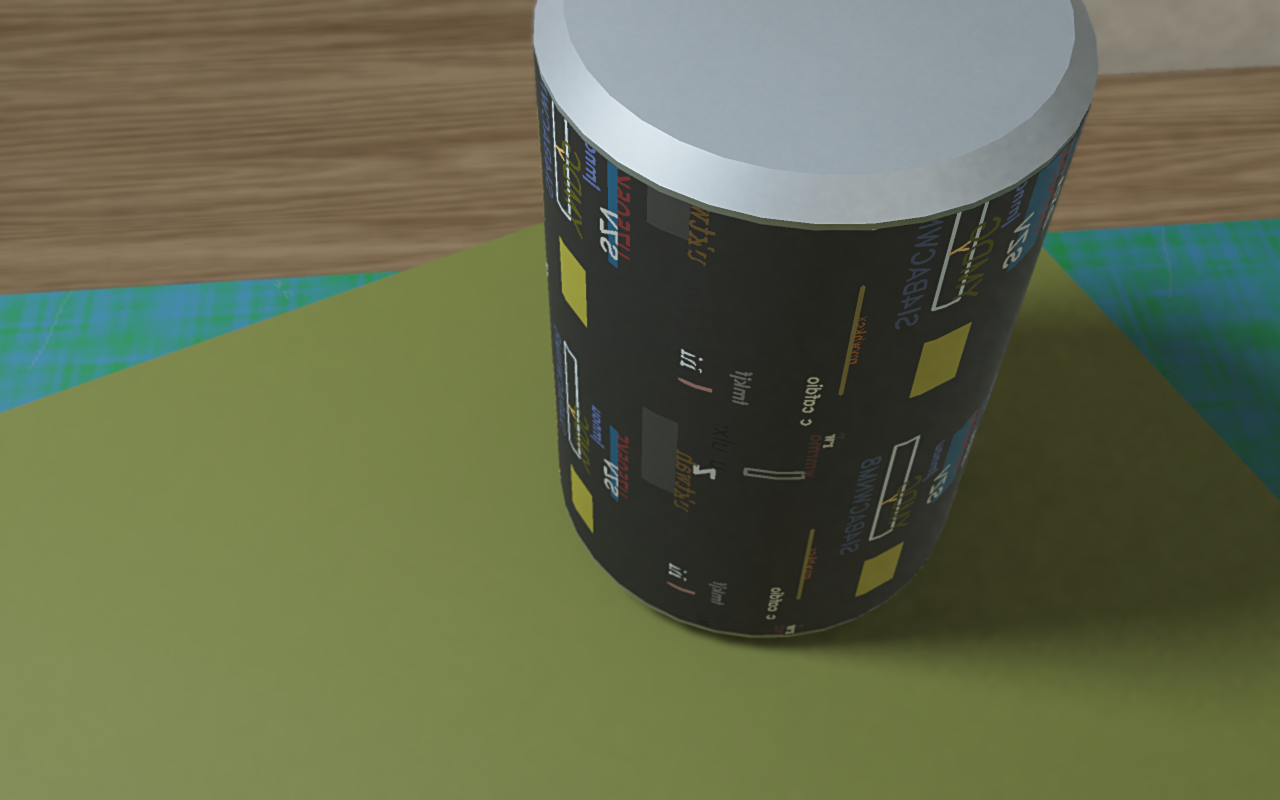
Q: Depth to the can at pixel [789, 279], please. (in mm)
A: 168mm
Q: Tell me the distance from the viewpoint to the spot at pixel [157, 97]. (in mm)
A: 1442mm
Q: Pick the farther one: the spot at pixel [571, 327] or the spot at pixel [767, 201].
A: the spot at pixel [571, 327]
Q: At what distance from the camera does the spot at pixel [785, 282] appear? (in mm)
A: 169mm
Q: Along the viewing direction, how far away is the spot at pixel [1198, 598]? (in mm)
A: 252mm
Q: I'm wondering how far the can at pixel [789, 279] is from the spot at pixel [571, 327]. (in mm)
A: 47mm
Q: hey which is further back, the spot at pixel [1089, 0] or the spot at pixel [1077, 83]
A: the spot at pixel [1089, 0]
